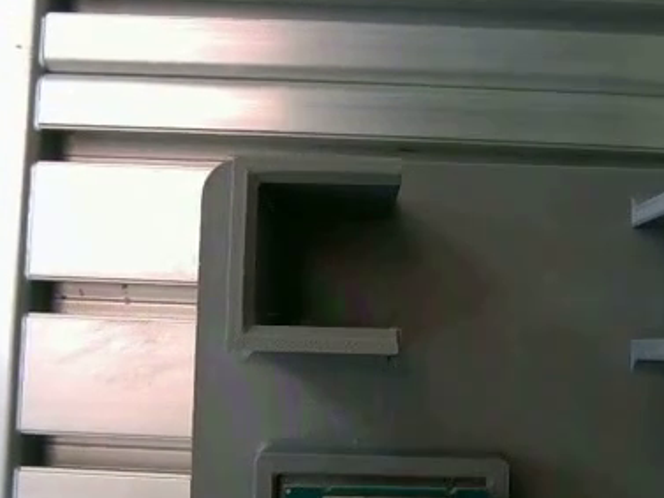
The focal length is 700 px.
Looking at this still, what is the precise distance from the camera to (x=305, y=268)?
0.174m

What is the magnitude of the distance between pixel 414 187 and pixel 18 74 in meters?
0.109

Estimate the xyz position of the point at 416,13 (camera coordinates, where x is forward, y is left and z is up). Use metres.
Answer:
(0.192, -0.023, 0.063)

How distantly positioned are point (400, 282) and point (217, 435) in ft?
0.193

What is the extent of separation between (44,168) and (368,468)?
0.375 ft

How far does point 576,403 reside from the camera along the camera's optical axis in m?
0.169

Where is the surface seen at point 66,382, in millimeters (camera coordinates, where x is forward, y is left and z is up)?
(180, 69, -35)

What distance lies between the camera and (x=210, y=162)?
0.615 feet

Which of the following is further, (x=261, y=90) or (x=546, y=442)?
(x=261, y=90)

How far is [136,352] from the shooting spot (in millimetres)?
180

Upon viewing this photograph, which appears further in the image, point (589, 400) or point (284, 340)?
point (589, 400)

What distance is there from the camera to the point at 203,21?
0.191 meters

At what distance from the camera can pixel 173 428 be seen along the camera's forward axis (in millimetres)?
178

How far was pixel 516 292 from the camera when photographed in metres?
0.173

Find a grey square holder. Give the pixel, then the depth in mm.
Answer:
(381, 470), 160 mm

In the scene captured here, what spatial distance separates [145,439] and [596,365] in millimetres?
116

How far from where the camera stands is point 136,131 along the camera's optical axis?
0.618 feet
